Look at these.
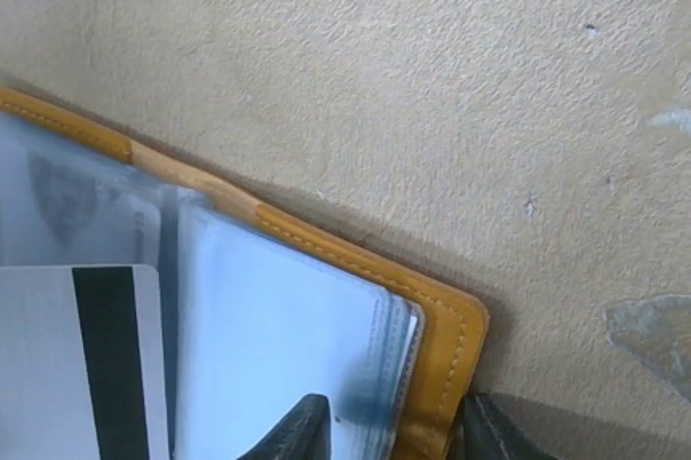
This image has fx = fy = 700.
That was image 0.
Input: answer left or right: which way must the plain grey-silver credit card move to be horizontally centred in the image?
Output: Right.
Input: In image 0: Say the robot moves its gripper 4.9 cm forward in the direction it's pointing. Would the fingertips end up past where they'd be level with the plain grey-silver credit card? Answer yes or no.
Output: Yes.
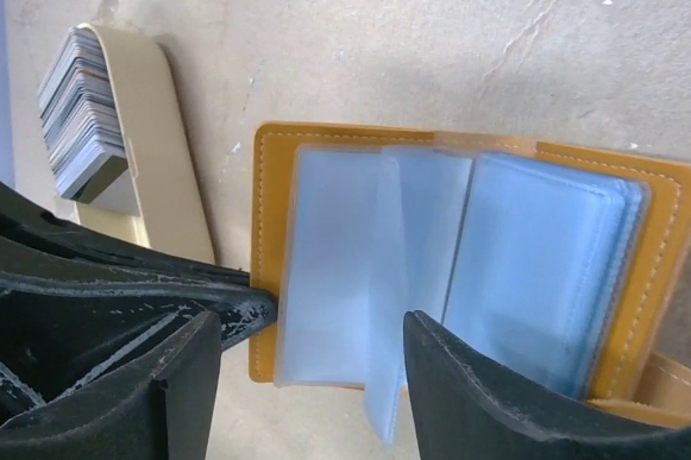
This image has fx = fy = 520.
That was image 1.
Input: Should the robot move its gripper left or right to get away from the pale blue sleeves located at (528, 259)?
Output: Left.
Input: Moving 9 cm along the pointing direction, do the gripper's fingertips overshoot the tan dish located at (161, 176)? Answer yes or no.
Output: No.
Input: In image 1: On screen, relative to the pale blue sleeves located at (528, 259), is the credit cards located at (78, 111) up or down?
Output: Up.
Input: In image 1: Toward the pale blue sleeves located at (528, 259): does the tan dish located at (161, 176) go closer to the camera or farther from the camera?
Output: Closer.
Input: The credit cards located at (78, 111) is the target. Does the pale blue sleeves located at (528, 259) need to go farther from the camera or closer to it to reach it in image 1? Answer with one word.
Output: Farther.
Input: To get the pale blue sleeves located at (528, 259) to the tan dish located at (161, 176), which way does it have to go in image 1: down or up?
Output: Up.
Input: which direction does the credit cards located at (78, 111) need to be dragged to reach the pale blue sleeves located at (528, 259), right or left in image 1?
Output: Right.
